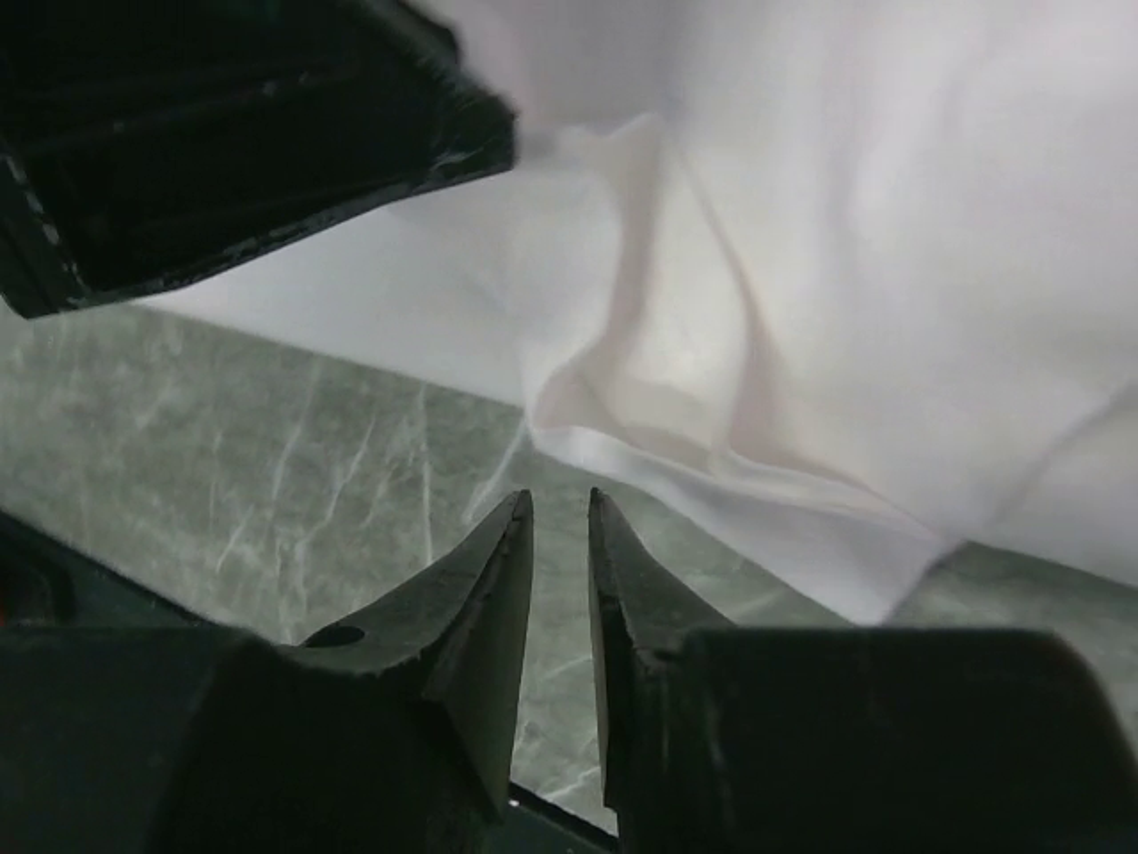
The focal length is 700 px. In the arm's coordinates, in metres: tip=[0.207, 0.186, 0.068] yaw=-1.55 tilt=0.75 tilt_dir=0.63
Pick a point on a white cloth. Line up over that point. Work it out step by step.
White cloth: at (804, 249)
Going straight down, the gripper lands at: (645, 450)
Offset right in the picture ≈ 0.035 m
Offset up in the picture ≈ 0.052 m
Picture right, in the arm's axes = (cos(yaw), sin(yaw)) = (cos(-1.55), sin(-1.55)) = (0.021, -1.000)
Picture up, in the arm's axes = (-sin(yaw), cos(yaw)) = (1.000, 0.021)
Move = offset right × picture right + offset up × picture up = 0.035 × (0.021, -1.000) + 0.052 × (1.000, 0.021) = (0.053, -0.034) m
Goal = tip + move = (0.207, 0.186) + (0.053, -0.034) = (0.260, 0.152) m
Distance to move = √(0.053² + (-0.034)²) = 0.063 m
Lined up before moving (within 0.02 m)? 0.063 ≥ 0.02, so no
